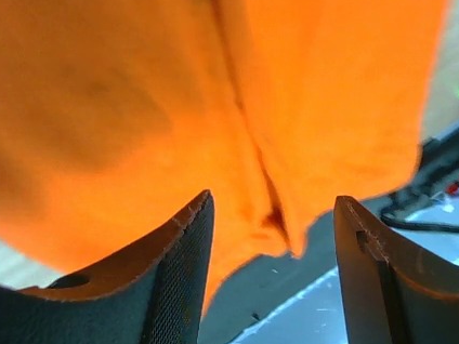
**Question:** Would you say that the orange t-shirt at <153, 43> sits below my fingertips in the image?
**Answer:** No.

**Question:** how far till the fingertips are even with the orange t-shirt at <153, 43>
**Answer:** Roughly 29mm.

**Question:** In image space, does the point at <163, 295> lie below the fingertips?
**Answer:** Yes.

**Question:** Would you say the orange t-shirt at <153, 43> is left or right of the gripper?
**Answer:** Confirmed: left.

